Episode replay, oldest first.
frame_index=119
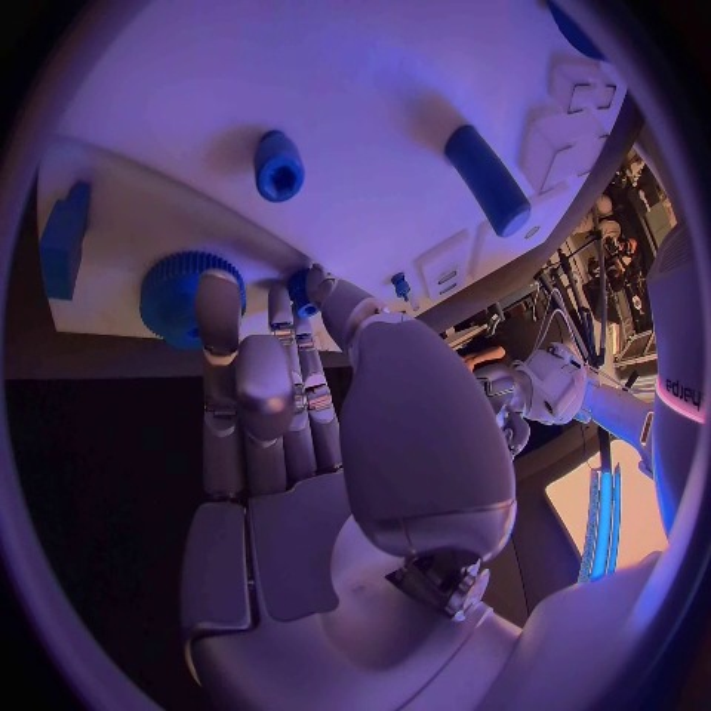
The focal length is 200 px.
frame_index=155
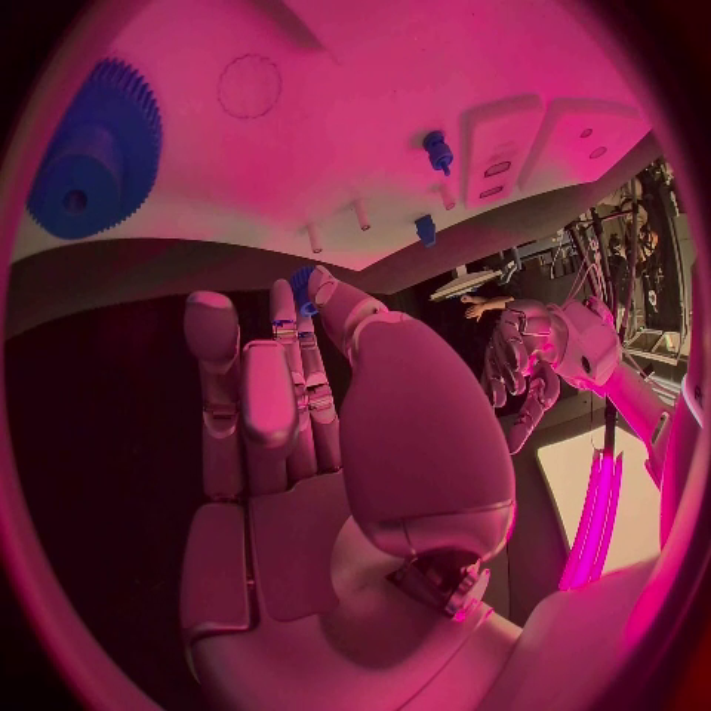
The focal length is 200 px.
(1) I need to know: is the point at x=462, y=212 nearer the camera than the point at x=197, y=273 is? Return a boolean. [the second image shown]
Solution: False
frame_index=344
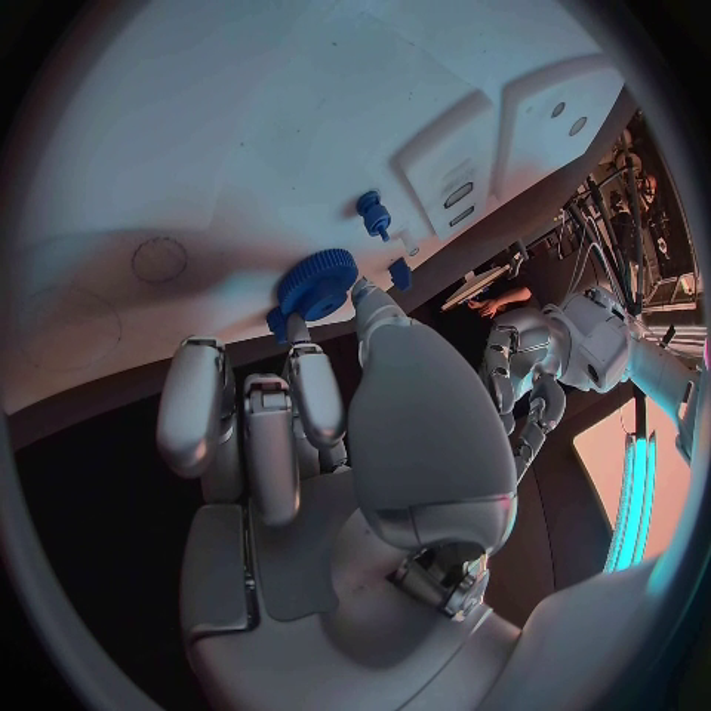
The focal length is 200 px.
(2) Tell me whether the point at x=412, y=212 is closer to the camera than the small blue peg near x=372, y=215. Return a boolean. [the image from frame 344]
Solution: False
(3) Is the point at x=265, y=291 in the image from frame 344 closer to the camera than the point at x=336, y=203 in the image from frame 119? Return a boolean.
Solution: False
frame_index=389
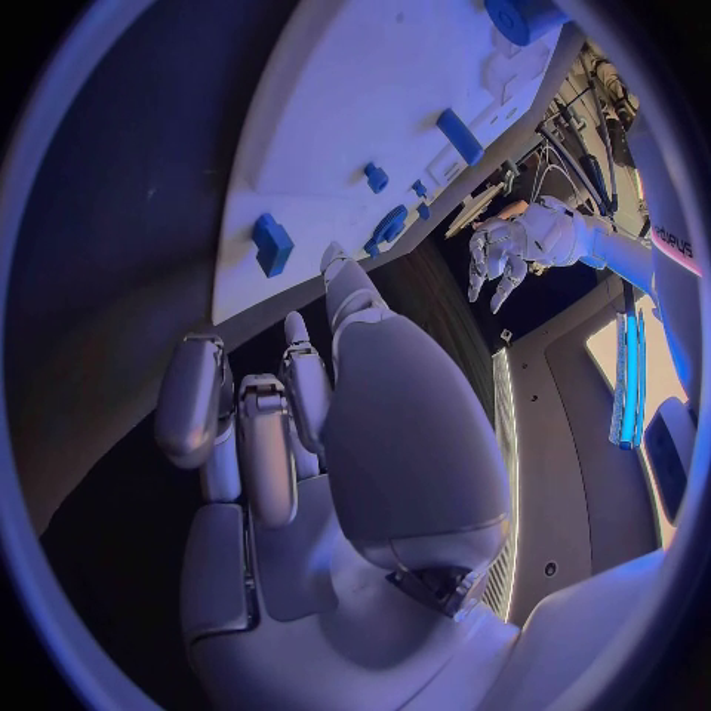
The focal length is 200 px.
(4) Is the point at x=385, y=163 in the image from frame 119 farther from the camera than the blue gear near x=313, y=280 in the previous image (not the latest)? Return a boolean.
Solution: False
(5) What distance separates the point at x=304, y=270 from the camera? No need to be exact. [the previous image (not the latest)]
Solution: 11 cm.
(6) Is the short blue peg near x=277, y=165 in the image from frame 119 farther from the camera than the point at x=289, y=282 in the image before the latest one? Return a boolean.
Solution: False
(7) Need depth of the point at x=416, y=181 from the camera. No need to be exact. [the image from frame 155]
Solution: 12 cm.
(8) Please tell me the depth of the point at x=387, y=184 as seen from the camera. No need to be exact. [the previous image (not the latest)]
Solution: 9 cm.
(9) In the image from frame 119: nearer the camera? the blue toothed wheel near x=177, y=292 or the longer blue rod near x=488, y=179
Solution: The longer blue rod.
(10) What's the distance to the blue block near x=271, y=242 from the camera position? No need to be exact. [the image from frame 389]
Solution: 9 cm.
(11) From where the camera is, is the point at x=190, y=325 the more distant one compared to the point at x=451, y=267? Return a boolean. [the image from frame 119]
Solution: False
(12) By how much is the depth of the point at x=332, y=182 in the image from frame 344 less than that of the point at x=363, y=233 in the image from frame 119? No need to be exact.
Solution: 3 cm.
